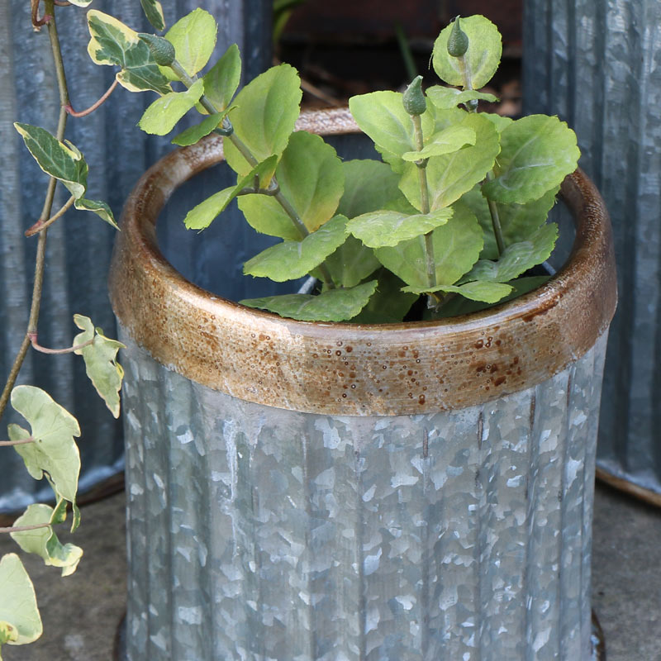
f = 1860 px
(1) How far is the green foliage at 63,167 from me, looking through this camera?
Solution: 90.5 cm.
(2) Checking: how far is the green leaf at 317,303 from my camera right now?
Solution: 90.6 cm.
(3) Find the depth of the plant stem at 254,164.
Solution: 90.9 cm.
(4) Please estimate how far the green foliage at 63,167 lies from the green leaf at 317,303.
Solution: 14.1 cm.
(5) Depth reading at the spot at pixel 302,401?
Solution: 88.5 cm.
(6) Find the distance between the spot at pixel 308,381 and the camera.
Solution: 88.0 cm.
